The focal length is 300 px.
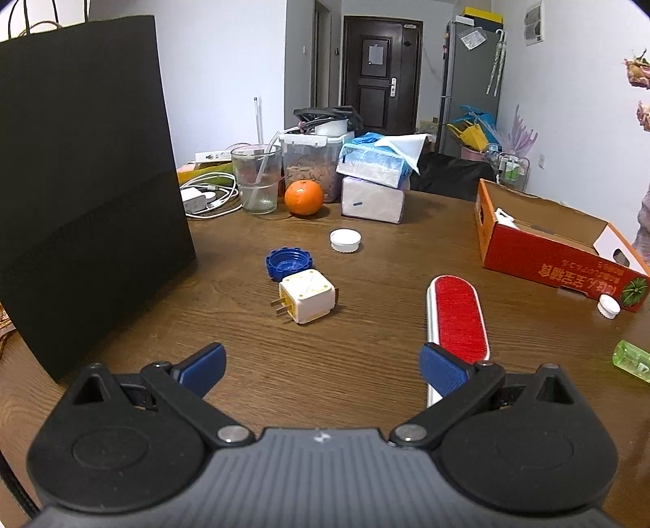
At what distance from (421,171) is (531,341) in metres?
1.376

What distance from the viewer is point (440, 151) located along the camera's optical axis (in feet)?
9.310

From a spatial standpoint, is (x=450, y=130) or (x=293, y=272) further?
(x=450, y=130)

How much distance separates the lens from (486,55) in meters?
2.076

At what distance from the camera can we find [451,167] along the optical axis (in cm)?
147.6

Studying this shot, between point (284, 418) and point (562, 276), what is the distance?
1.359 ft

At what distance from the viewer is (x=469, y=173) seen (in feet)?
4.772

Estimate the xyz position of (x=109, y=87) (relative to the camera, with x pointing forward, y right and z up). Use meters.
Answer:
(0.201, -0.211, 0.181)

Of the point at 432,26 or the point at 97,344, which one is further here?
the point at 432,26

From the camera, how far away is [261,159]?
0.455 metres

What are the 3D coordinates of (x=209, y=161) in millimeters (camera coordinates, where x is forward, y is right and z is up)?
(585, -242, 231)

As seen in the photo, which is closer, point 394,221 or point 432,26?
point 394,221

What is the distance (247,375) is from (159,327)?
119mm

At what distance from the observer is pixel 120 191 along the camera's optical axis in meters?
0.257

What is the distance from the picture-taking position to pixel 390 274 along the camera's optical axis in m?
0.379

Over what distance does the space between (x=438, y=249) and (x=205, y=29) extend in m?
3.129

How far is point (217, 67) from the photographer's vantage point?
2.314m
